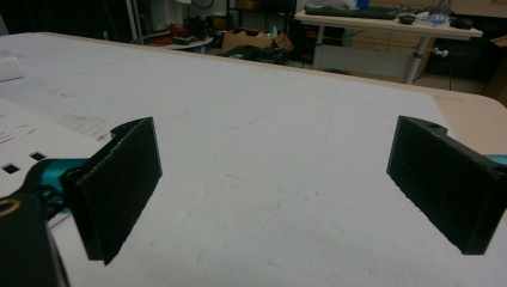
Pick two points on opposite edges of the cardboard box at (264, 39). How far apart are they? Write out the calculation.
Actual span ≈ 66.0 cm
Edges: (223, 41), (288, 39)
Span in the image = √((288 − 223)² + (41 − 39)²) = 65 px
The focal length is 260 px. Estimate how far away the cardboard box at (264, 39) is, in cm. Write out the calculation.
Distance = focal length × actual span / span in the image = 260 × 66.0 / 65 = 264.0 cm
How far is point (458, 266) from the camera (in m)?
0.141
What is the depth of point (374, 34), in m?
2.008
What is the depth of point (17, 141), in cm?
17.1
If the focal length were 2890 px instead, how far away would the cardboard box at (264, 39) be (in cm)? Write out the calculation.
Distance = focal length × actual span / span in the image = 2890 × 66.0 / 65 = 2934.5 cm
